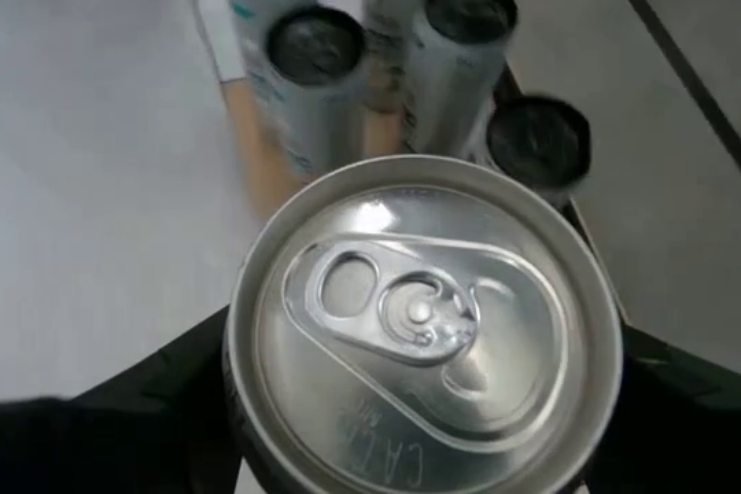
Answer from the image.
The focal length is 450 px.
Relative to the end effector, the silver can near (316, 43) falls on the left.
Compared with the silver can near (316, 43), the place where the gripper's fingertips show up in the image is lower.
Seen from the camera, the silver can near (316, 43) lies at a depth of 24.4 cm.
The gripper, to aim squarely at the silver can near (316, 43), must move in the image up.
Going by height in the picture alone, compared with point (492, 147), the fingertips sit lower.
